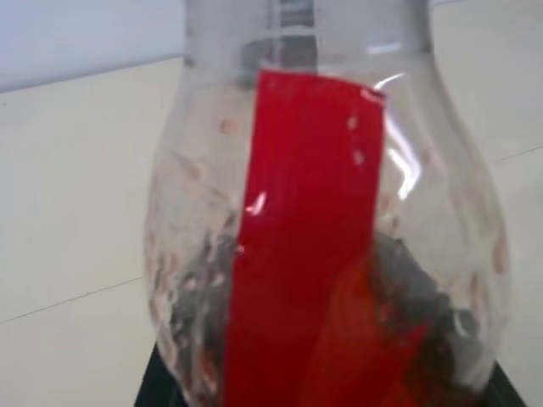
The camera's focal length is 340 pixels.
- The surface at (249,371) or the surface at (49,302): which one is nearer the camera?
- the surface at (249,371)
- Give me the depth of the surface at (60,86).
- 0.395 meters
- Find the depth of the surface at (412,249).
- 0.172 meters
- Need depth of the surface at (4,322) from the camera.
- 0.204 meters
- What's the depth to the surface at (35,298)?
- 0.212 meters
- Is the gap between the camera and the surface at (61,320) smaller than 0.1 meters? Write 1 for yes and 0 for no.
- 0
